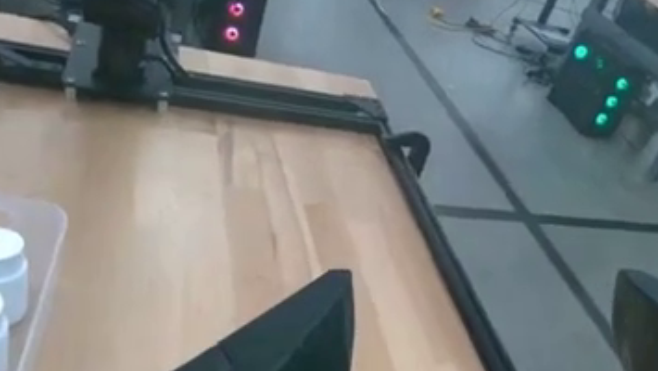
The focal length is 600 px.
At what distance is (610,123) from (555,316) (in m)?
1.953

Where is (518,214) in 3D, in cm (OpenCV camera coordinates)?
(87.0, 13.2, 265.8)

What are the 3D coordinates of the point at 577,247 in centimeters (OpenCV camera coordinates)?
(111.9, 27.9, 256.4)

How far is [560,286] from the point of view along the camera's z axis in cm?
228.5

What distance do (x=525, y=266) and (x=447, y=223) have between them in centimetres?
36.3

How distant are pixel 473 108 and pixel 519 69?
42.47 inches

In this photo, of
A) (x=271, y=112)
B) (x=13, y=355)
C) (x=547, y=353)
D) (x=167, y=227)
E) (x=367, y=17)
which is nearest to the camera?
(x=13, y=355)

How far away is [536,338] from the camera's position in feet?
6.594

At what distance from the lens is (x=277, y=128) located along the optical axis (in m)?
0.881

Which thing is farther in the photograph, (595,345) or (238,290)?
(595,345)

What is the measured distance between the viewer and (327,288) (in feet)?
0.318

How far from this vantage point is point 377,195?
81.0cm

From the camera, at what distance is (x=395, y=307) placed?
645 mm

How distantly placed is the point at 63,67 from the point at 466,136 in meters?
2.600

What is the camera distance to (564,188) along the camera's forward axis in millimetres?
3007

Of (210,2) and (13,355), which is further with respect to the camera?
(210,2)

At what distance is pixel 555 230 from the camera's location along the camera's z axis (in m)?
2.630

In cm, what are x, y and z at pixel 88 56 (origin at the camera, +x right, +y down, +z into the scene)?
(-30.9, -16.7, 83.3)

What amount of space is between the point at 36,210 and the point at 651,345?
0.639 m

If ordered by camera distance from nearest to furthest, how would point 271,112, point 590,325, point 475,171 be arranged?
point 271,112, point 590,325, point 475,171

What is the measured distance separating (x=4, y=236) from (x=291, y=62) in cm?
291.1

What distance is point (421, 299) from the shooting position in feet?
2.176

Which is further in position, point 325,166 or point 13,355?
point 325,166
